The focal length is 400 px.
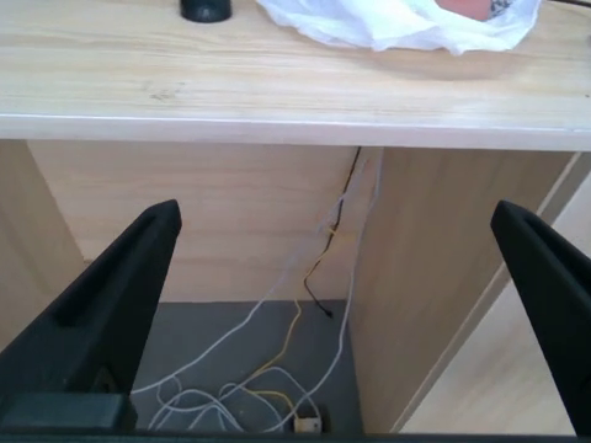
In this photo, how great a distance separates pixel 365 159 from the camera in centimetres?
85.5

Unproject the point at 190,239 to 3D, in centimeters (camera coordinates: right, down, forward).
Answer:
(-27.1, 4.7, 103.1)

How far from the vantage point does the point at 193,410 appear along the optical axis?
3.340 ft

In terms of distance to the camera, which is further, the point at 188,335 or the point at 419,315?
the point at 188,335

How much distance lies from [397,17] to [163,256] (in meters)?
0.302

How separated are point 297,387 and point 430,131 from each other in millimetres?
920

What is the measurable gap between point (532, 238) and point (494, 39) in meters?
0.304

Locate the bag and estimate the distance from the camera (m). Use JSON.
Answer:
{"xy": [395, 22], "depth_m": 0.331}

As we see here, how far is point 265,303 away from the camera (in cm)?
120.5

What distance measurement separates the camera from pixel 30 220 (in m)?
0.819

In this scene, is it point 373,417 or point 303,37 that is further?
point 373,417

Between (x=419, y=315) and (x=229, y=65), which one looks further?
(x=419, y=315)

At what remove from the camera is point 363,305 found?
1.010 metres

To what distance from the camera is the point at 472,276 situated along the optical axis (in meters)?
0.491

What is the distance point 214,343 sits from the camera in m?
1.124

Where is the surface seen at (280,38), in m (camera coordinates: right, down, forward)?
(-0.015, -0.165, 0.367)

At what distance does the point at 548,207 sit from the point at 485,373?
1.044 ft

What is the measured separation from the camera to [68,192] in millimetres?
901
